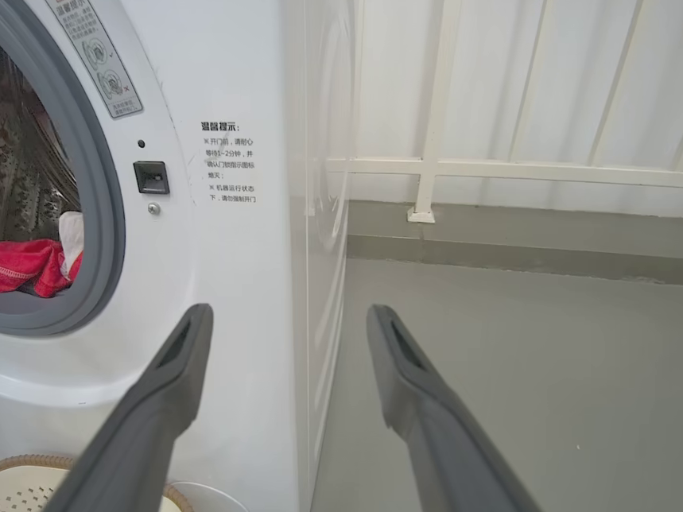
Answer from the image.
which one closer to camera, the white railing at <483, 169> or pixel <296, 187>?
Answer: pixel <296, 187>
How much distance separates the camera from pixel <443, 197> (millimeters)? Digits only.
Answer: 1344
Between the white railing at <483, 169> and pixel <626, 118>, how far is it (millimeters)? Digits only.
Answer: 364
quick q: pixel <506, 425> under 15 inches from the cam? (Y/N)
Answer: N
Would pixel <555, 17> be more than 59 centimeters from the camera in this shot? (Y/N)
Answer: Y
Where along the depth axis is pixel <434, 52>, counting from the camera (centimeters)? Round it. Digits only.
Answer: 112
